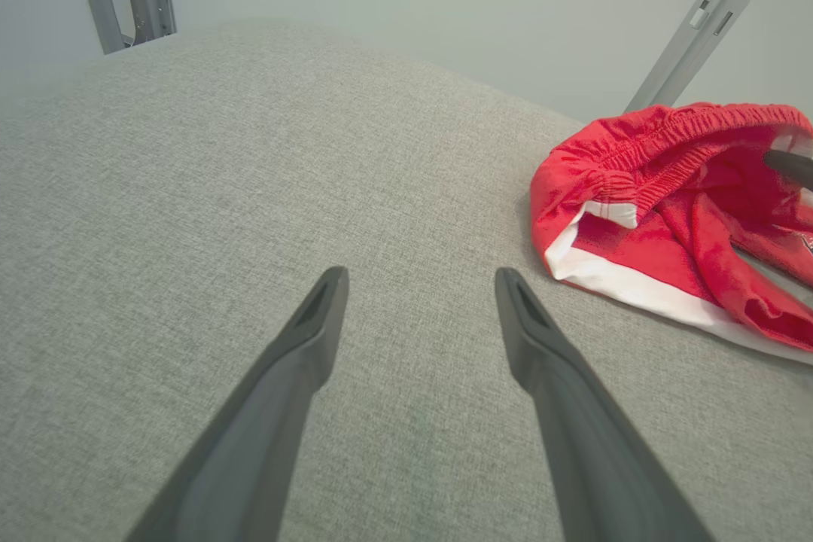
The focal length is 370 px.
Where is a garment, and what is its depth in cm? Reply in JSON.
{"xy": [689, 226], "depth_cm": 23.4}
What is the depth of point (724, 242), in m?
0.222
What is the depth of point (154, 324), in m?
0.138
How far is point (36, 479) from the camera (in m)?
0.104
